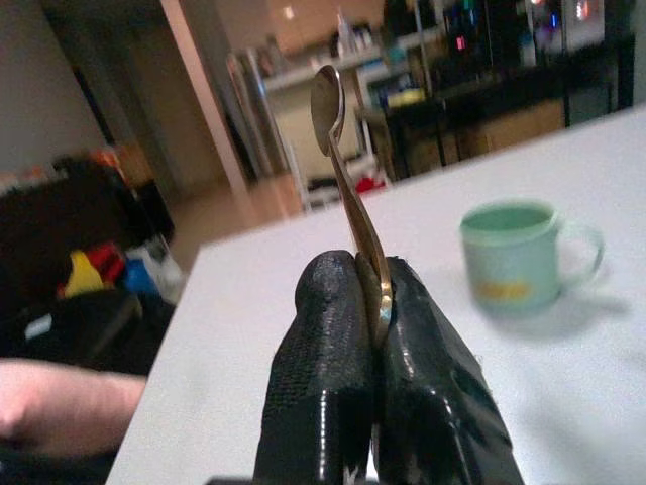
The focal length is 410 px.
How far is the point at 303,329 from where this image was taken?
0.068m

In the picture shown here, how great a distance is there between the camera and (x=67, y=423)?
25.21 inches

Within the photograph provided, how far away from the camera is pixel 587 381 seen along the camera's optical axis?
29.8cm

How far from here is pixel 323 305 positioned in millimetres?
72

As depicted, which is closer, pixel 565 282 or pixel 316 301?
pixel 316 301

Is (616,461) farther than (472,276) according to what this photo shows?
No

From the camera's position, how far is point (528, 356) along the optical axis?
1.090 ft

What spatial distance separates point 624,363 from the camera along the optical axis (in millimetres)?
302

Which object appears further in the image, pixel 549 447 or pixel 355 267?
pixel 549 447

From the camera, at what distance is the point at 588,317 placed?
1.150 feet

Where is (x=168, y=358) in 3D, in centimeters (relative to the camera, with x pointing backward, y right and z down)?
(-48.7, -18.6, 13.4)

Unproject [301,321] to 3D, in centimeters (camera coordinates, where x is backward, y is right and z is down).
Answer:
(-7.1, -0.4, 1.3)

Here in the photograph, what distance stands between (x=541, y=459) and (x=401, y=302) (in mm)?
255

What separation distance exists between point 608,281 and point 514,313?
0.324 ft

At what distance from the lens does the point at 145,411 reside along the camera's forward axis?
1.344 feet

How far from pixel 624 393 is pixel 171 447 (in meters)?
0.355

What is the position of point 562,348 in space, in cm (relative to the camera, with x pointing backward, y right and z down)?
(-33.0, 19.1, 8.3)

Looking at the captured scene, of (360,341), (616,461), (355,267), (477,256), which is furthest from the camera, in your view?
(477,256)

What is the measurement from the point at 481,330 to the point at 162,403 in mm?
319

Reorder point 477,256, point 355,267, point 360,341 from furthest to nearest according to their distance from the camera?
point 477,256
point 355,267
point 360,341

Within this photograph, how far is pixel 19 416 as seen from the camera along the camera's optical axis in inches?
23.23

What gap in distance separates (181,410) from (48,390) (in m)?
0.386

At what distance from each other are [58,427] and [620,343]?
0.738 metres
